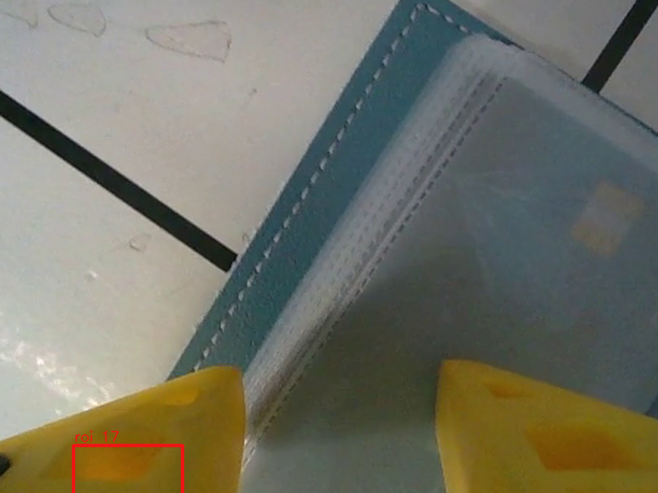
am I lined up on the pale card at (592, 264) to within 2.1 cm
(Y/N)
N

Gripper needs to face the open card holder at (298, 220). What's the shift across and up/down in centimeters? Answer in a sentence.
Relative to where the gripper currently aims, the open card holder at (298, 220) lies 0.7 cm to the left and 2.2 cm up.

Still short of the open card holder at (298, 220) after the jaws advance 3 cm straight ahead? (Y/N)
N

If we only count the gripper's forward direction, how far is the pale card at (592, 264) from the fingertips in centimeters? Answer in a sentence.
The along-axis distance from the fingertips to the pale card at (592, 264) works out to 1.0 cm.

